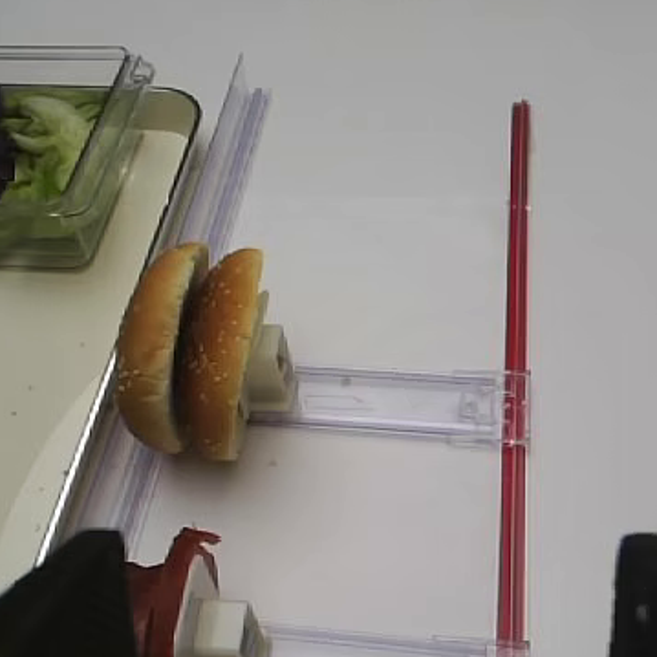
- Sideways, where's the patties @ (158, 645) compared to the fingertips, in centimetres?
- Probably 6.9 cm left.
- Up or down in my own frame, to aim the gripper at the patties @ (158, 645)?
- Move the gripper down.
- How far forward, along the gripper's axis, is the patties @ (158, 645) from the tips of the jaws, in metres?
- Still 0.138 m.
